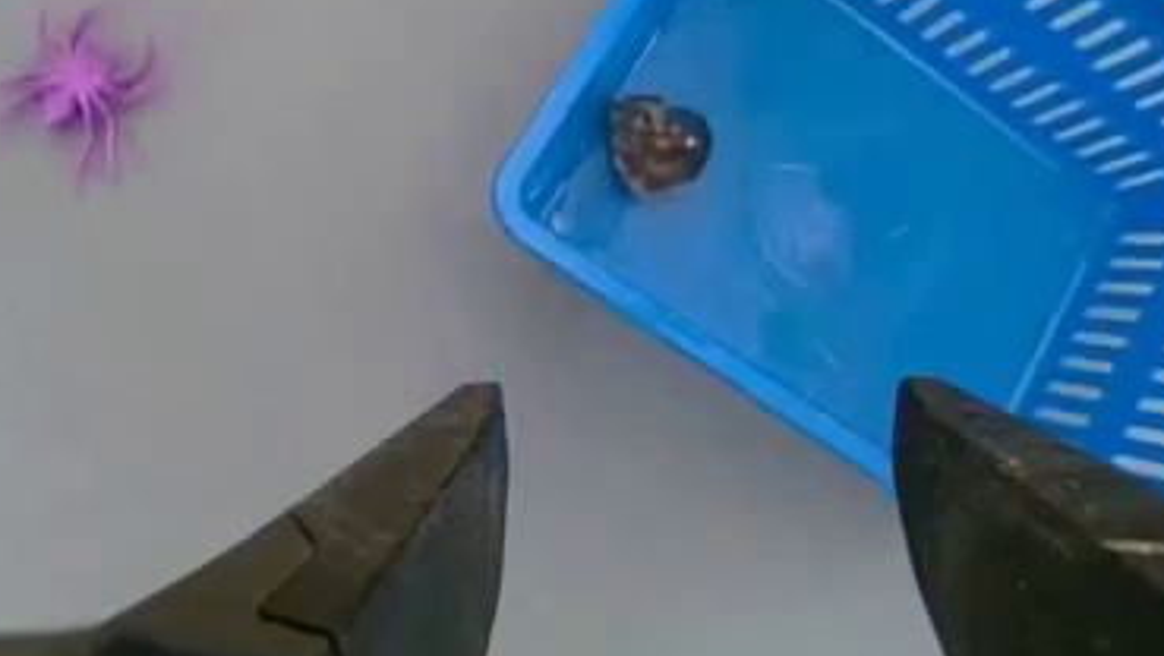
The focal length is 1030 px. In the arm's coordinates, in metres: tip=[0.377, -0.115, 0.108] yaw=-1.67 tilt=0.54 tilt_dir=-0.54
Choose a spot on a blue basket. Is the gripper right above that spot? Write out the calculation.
Blue basket: at (1029, 200)
Spot straight below the gripper: (522, 426)
Offset right in the image ≈ 0.124 m
Offset up in the image ≈ 0.055 m
Image right, in the arm's axes = (cos(yaw), sin(yaw)) = (cos(-1.67), sin(-1.67)) = (-0.099, -0.995)
Image up, in the arm's axes = (-sin(yaw), cos(yaw)) = (0.995, -0.099)
Move = offset right * image right + offset up * image up = 0.124 * (-0.099, -0.995) + 0.055 * (0.995, -0.099) = (0.042, -0.129) m
Target = tip + move = (0.377, -0.115) + (0.042, -0.129) = (0.419, -0.244) m
Distance to move = sqrt(0.042^2 + (-0.129)^2) = 0.136 m
Lined up (within 0.02 m)? 0.136 >= 0.02, so no
